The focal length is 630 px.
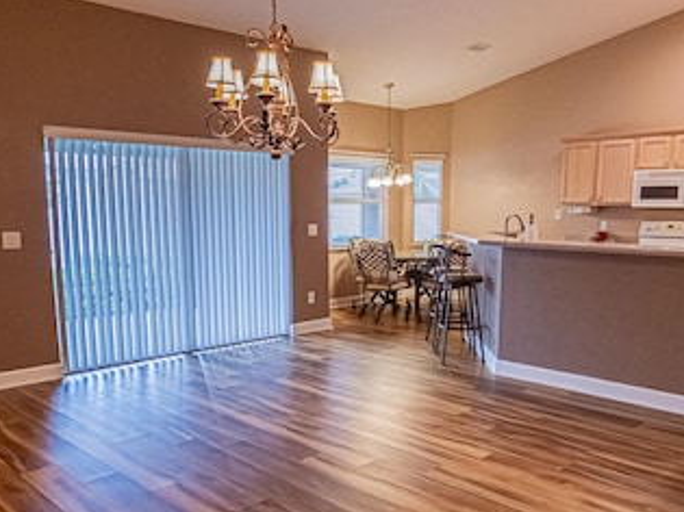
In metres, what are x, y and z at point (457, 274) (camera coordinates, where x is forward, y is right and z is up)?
(5.75, 1.05, -0.18)

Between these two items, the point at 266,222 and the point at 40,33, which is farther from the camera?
the point at 266,222

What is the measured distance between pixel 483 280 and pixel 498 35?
2.89 metres

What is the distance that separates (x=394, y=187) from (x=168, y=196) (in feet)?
14.7

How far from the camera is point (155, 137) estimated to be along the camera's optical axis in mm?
5438

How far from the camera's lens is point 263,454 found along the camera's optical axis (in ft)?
11.2

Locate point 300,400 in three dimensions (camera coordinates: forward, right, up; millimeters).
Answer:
(4405, -294, -1032)

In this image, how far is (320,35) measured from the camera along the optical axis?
6.22 m

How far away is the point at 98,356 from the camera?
5.26 metres

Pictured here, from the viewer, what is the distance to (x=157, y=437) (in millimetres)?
3697

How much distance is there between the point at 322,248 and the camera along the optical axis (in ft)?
22.6

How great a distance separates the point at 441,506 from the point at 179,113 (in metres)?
4.10

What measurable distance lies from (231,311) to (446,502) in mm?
3743

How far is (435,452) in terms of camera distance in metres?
3.44

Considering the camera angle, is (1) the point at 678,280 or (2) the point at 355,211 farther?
(2) the point at 355,211

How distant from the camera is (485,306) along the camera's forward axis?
5.64 m

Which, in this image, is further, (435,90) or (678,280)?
(435,90)

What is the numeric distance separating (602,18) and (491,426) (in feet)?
16.4

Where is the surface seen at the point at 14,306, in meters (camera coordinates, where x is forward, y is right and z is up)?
(4.77, -2.50, -0.40)

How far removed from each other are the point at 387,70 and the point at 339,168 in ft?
5.44

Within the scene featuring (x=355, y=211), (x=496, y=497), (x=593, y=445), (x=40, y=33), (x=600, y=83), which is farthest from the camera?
(x=355, y=211)

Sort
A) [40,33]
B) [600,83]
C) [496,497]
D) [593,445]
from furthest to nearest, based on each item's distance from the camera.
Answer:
[600,83] → [40,33] → [593,445] → [496,497]

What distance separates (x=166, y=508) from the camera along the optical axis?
2.79m
